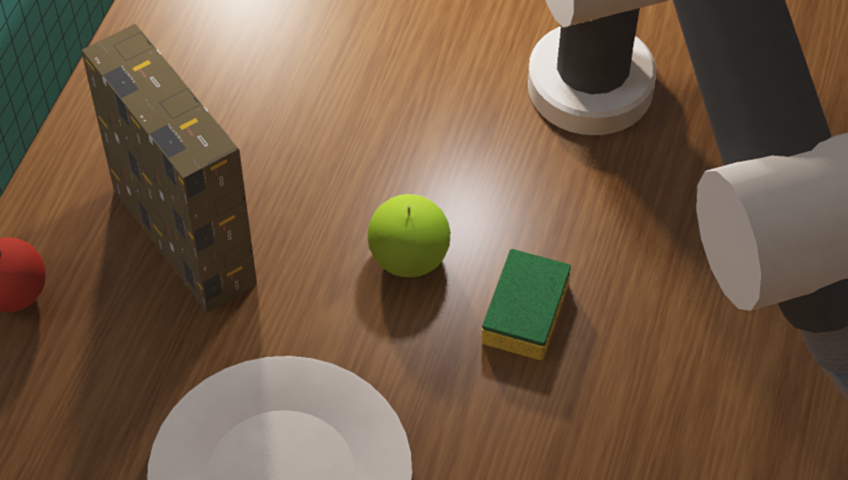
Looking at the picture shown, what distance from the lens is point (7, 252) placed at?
5.088 feet

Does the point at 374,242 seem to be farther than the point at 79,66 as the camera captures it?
No

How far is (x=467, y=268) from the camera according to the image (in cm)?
162.0

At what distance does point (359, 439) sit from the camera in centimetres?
150.6

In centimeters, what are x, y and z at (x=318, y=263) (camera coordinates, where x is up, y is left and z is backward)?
(-2.2, 9.9, -162.2)

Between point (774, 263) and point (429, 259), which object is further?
point (429, 259)

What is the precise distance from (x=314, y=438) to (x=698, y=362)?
354mm

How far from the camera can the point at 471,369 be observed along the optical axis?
5.107 ft

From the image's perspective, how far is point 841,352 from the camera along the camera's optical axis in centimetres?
117.7

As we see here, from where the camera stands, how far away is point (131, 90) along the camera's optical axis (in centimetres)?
147.7

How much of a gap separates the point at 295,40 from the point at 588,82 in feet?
1.029

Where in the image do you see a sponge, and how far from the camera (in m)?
(526, 304), 1.560 m

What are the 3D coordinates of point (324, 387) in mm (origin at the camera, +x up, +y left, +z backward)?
(-131, 88, -1531)

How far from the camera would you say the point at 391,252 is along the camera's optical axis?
1.566 metres

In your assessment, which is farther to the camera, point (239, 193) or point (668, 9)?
point (668, 9)

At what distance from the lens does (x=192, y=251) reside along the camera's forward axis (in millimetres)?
1518

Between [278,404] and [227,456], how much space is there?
66 mm

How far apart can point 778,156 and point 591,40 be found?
53.1cm
